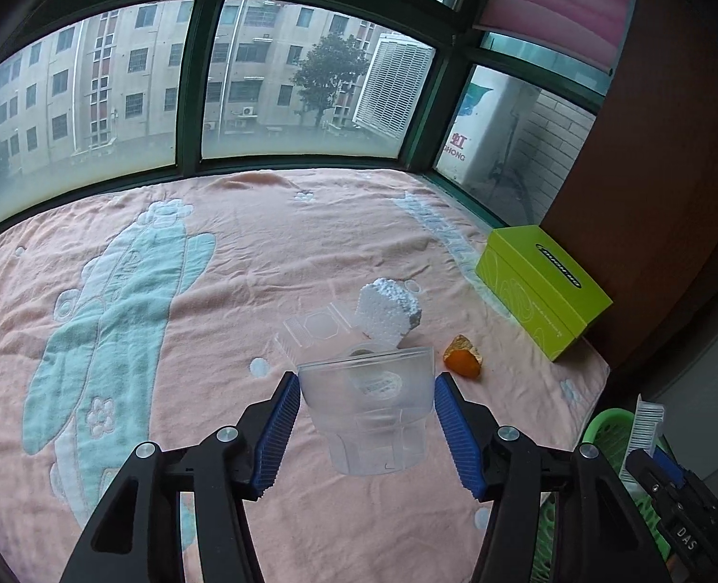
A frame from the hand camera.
Prompt: The surface at column 550, row 513 from the surface at column 265, row 164, distance?
Response: Roughly 30.8 inches

Prompt: Estimate how far from the lens the surface at column 550, row 513 is.
Response: Roughly 7.6 inches

Prompt: The surface at column 174, row 336 — depth?
Response: Roughly 10.0 inches

Prompt: Estimate, in the real 3D scene, the distance from the surface at column 174, row 336 to the surface at column 342, row 528.
Response: Roughly 9.3 inches

Prompt: How far is the surface at column 258, row 415 to the surface at column 361, row 518?
Response: Roughly 6.5 inches

Prompt: At what distance from the camera does the surface at column 361, row 518 appear?
Response: Roughly 6.9 inches

